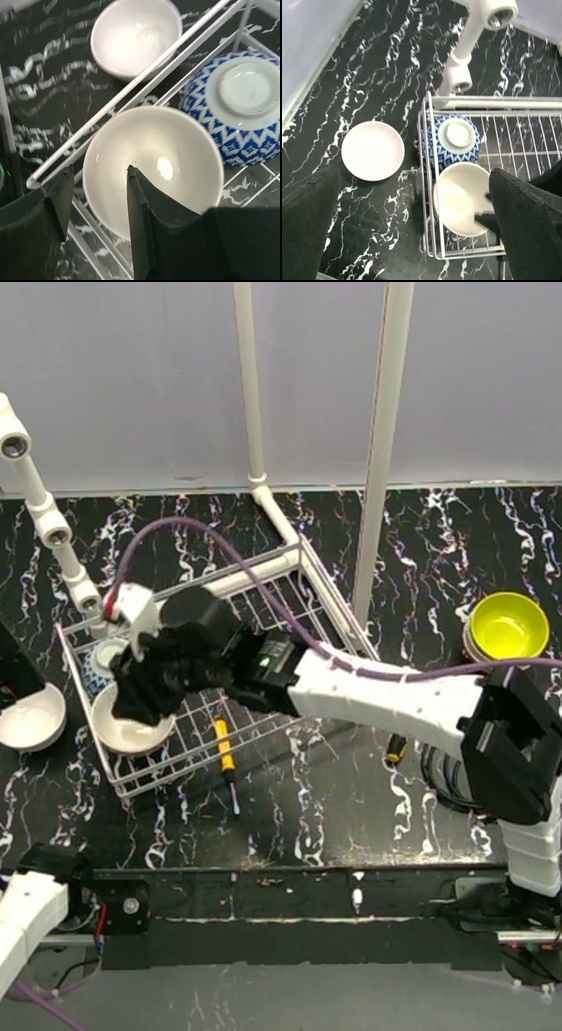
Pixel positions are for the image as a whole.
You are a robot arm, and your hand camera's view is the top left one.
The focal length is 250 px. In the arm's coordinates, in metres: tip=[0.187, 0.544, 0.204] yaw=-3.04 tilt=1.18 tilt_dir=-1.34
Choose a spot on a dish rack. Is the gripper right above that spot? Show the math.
Dish rack: at (150, 87)
Going straight down, the gripper lands at: (146, 195)
Offset right in the image ≈ 0.025 m
Offset up in the image ≈ 0.087 m
Image right, in the arm's axes = (cos(yaw), sin(yaw)) = (cos(-3.04), sin(-3.04)) = (-0.995, -0.101)
Image up, in the arm's axes = (-sin(yaw), cos(yaw)) = (0.101, -0.995)
Move = offset right × image right + offset up × image up = 0.025 × (-0.995, -0.101) + 0.087 × (0.101, -0.995) = (-0.016, -0.089) m
Target = tip + move = (0.187, 0.544) + (-0.016, -0.089) = (0.171, 0.455) m
Distance to move = √((-0.016)² + (-0.089)²) = 0.090 m
Lined up (within 0.02 m)? 0.090 ≥ 0.02, so no
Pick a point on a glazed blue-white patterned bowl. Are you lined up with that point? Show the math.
Glazed blue-white patterned bowl: at (243, 111)
Going straight down, the gripper lands at: (146, 195)
Offset right in the image ≈ 0.099 m
Offset up in the image ≈ 0.058 m
Image right, in the arm's axes = (cos(yaw), sin(yaw)) = (cos(-3.04), sin(-3.04)) = (-0.995, -0.101)
Image up, in the arm's axes = (-sin(yaw), cos(yaw)) = (0.101, -0.995)
Move = offset right × image right + offset up × image up = 0.099 × (-0.995, -0.101) + 0.058 × (0.101, -0.995) = (-0.093, -0.068) m
Target = tip + move = (0.187, 0.544) + (-0.093, -0.068) = (0.094, 0.476) m
Distance to move = √((-0.093)² + (-0.068)²) = 0.115 m
Lined up (within 0.02 m)? 0.115 ≥ 0.02, so no
